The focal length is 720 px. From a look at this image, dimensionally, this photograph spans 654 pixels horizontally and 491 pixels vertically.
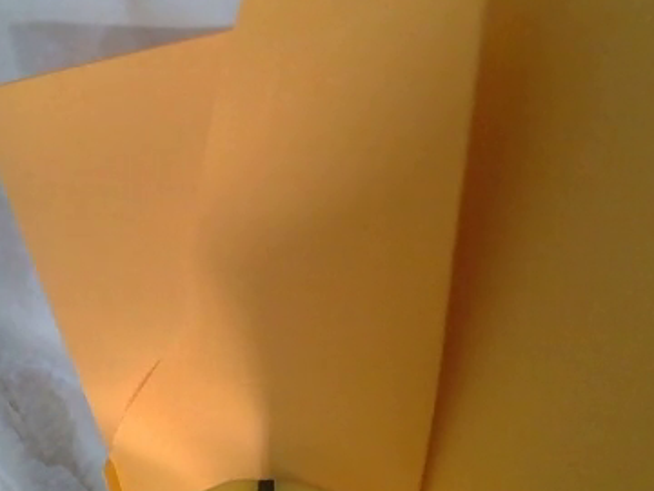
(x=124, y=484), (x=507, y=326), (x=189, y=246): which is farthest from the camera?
(x=124, y=484)

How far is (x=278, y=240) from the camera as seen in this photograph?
7.3cm

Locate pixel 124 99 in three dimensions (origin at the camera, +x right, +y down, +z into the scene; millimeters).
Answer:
(-24, -17, 82)

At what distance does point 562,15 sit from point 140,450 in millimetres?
91

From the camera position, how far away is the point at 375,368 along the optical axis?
0.072 metres

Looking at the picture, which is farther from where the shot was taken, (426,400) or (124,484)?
(124,484)

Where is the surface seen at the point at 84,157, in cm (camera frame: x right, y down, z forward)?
(-3.2, -1.2, 9.2)

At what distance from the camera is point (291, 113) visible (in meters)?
0.066

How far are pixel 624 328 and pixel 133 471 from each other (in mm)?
88

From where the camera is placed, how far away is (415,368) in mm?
69

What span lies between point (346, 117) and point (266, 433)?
4.3cm

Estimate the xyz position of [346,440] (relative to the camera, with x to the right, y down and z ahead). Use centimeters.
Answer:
(0.2, 2.1, 7.9)

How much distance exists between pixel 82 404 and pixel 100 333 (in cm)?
3.0

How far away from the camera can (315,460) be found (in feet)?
0.274

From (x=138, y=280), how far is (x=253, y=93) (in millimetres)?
37

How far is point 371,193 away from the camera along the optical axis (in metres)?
0.064

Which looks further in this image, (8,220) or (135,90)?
(8,220)

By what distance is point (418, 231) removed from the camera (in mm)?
63

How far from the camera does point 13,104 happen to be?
0.100 meters

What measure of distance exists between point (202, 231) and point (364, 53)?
0.100 feet

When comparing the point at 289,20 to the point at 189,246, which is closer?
the point at 289,20

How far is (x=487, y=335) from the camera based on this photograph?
6.2 cm

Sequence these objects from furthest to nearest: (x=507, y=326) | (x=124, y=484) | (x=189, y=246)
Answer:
(x=124, y=484) > (x=189, y=246) > (x=507, y=326)
